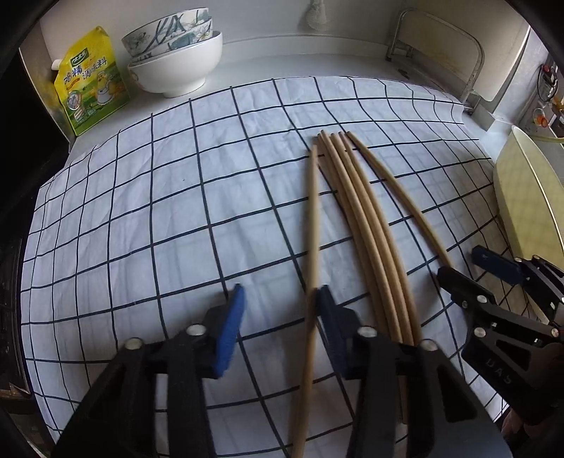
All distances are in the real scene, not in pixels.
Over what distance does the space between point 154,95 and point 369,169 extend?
32.9cm

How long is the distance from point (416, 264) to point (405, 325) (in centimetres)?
4.8

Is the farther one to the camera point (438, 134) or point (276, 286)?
point (438, 134)

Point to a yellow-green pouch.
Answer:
[90, 84]

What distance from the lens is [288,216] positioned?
149 mm

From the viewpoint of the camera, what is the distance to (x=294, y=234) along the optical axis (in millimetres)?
143

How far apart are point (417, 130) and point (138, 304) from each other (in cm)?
32.9

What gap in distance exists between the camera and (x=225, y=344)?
75 millimetres

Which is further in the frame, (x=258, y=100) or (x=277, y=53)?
(x=277, y=53)

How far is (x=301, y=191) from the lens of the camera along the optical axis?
0.158 m

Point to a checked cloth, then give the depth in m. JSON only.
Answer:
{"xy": [141, 211], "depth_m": 0.150}

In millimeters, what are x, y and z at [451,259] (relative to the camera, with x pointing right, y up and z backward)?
(139, -19, -136)

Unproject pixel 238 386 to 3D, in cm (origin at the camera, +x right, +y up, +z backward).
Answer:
(-2.5, -8.8, -10.2)

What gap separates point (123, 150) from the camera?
0.174 m

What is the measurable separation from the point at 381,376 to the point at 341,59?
1.505 ft

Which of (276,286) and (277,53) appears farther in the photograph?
(277,53)

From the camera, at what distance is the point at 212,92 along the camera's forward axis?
18.8cm

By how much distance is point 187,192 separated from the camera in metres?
0.156

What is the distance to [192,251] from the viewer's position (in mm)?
137
